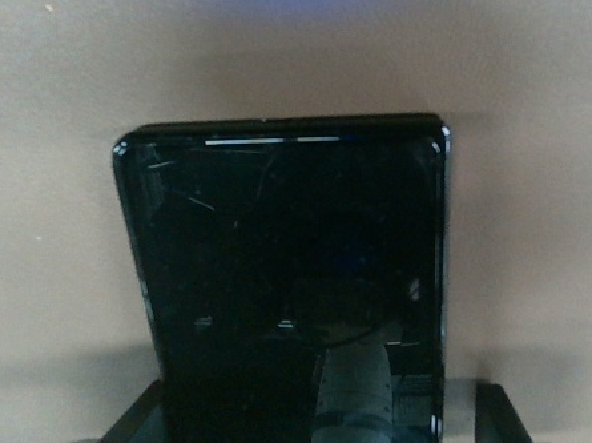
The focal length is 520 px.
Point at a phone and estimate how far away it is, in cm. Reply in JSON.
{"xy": [286, 234], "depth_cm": 11.4}
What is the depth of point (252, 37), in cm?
10.6
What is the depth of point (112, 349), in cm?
13.7
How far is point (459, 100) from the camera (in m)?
0.112
